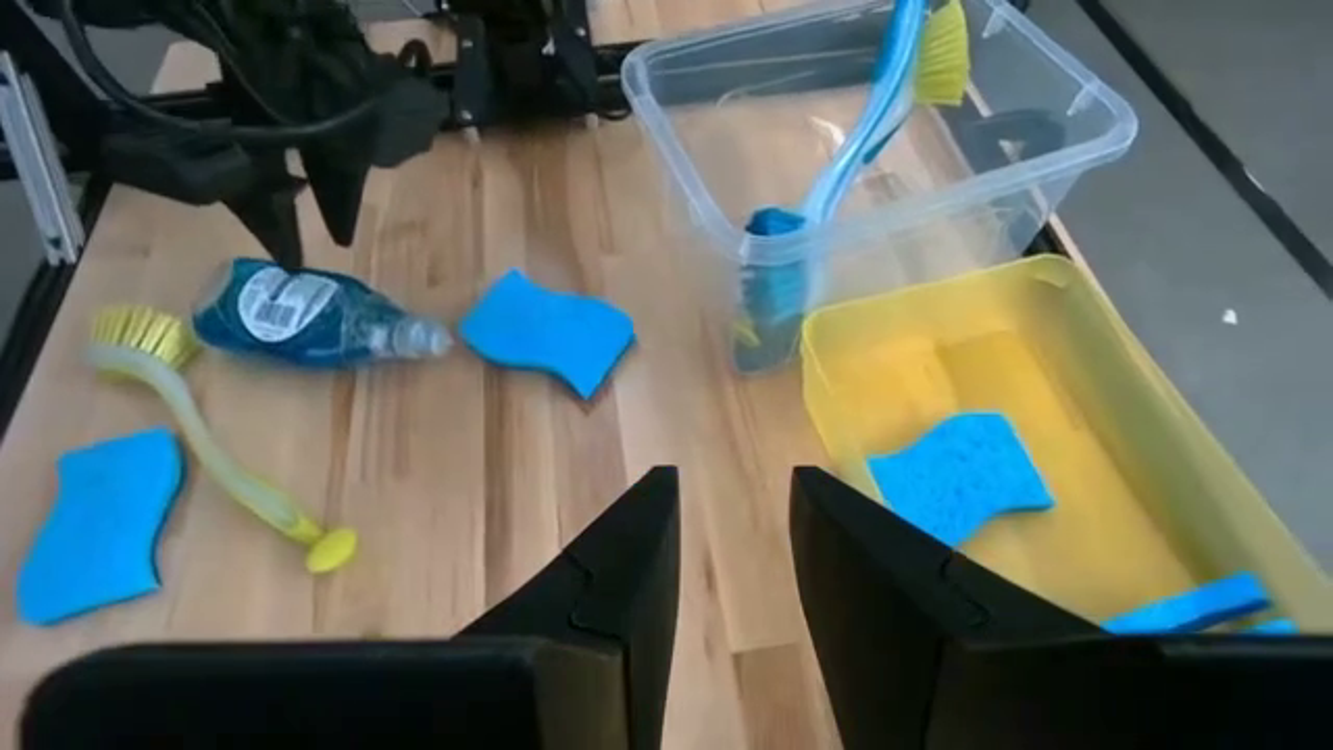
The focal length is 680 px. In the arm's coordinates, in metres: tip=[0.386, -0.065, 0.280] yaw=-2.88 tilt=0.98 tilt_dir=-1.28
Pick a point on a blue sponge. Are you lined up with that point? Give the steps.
Blue sponge: at (538, 330)
Spot straight below the gripper: (728, 740)
Gap right in the image ≈ -0.120 m
Gap up in the image ≈ 0.247 m
Image right, in the arm's axes = (cos(yaw), sin(yaw)) = (cos(-2.88), sin(-2.88)) = (-0.966, -0.259)
Image up, in the arm's axes = (-sin(yaw), cos(yaw)) = (0.259, -0.966)
Move = gap right × image right + gap up × image up = -0.120 × (-0.966, -0.259) + 0.247 × (0.259, -0.966) = (0.180, -0.208) m
New position = tip + move = (0.386, -0.065) + (0.180, -0.208) = (0.566, -0.273) m
Distance to move = √(0.180² + (-0.208)²) = 0.275 m
Lined up (within 0.02 m)? 0.275 ≥ 0.02, so no
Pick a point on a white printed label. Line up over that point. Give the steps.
White printed label: at (284, 298)
Spot straight below the gripper: (728, 740)
Gap right in the image ≈ -0.286 m
Gap up in the image ≈ 0.254 m
Image right, in the arm's axes = (cos(yaw), sin(yaw)) = (cos(-2.88), sin(-2.88)) = (-0.966, -0.259)
Image up, in the arm's axes = (-sin(yaw), cos(yaw)) = (0.259, -0.966)
Move = gap right × image right + gap up × image up = -0.286 × (-0.966, -0.259) + 0.254 × (0.259, -0.966) = (0.342, -0.171) m
New position = tip + move = (0.386, -0.065) + (0.342, -0.171) = (0.728, -0.236) m
Distance to move = √(0.342² + (-0.171)²) = 0.382 m
Lined up before moving (within 0.02 m)? 0.382 ≥ 0.02, so no
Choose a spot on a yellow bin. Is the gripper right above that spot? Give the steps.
Yellow bin: at (1007, 340)
Spot straight below the gripper: (728, 740)
Gap right in the image ≈ 0.203 m
Gap up in the image ≈ 0.245 m
Image right, in the arm's axes = (cos(yaw), sin(yaw)) = (cos(-2.88), sin(-2.88)) = (-0.966, -0.259)
Image up, in the arm's axes = (-sin(yaw), cos(yaw)) = (0.259, -0.966)
Move = gap right × image right + gap up × image up = 0.203 × (-0.966, -0.259) + 0.245 × (0.259, -0.966) = (-0.133, -0.289) m
New position = tip + move = (0.386, -0.065) + (-0.133, -0.289) = (0.253, -0.354) m
Distance to move = √((-0.133)² + (-0.289)²) = 0.318 m
Lined up (within 0.02 m)? 0.318 ≥ 0.02, so no
